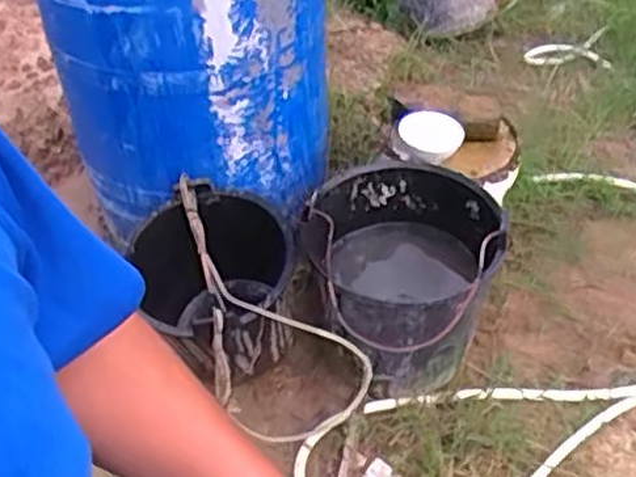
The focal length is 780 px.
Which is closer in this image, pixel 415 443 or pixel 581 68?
pixel 415 443

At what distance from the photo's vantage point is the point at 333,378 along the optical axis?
5.391ft

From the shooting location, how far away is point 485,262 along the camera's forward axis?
1.431m

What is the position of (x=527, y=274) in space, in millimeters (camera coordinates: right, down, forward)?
(488, 84, 1818)

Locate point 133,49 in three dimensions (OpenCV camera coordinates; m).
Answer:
(-0.324, -0.332, 1.379)

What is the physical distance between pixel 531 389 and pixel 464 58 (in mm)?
1145

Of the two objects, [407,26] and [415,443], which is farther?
[407,26]

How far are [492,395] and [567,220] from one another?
0.584 metres

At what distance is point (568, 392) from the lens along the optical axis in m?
1.601

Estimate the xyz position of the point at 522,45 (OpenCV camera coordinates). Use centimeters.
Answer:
(62.3, -58.9, 238.3)

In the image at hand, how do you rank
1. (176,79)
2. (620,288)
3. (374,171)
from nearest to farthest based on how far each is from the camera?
1. (176,79)
2. (374,171)
3. (620,288)

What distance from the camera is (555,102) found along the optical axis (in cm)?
224.4

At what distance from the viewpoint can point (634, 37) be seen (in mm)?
2376

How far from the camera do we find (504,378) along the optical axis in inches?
63.38

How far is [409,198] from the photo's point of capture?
5.421 feet

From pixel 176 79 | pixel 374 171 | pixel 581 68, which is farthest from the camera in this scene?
pixel 581 68

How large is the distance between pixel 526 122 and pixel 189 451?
70.76 inches

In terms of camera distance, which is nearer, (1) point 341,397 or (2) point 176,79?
(2) point 176,79

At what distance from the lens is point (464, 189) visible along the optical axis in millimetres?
1593

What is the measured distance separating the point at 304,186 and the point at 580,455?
794 mm

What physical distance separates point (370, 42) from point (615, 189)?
31.06 inches

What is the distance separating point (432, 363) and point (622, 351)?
485 millimetres

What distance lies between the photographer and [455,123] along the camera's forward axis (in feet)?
5.422
